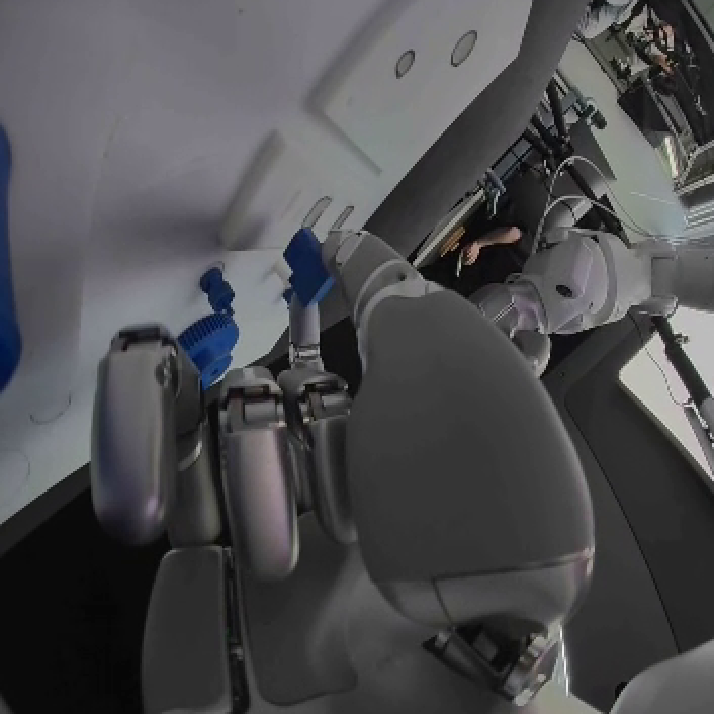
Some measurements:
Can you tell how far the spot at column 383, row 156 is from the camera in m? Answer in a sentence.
It's 0.17 metres away.

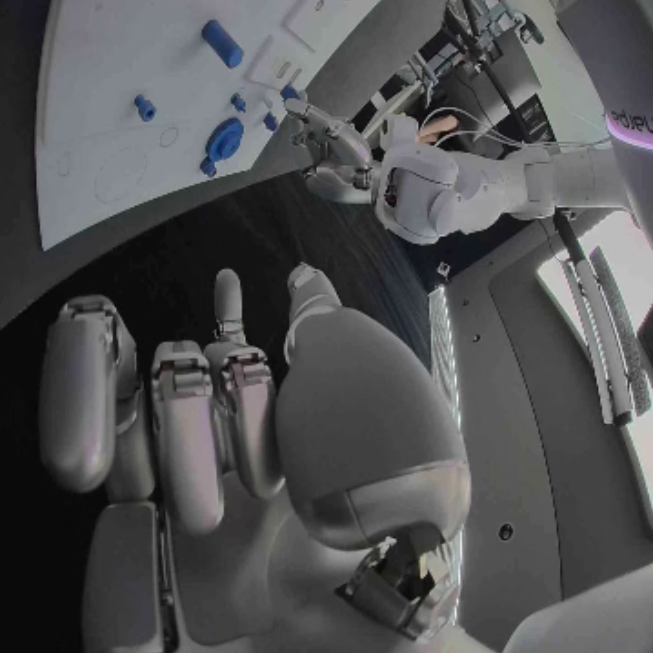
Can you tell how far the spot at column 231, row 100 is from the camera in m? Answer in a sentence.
It's 0.23 metres away.

